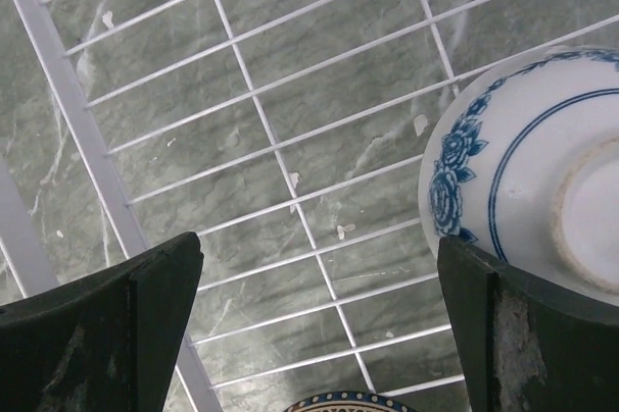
the white bowl at x=536, y=170 lateral offset from jaws (millimeters) ... right 62
end effector to the dish rack at x=334, y=306 axial (millimeters) ... 19
the dish rack at x=334, y=306 lateral offset from jaws (millimeters) ... right 3
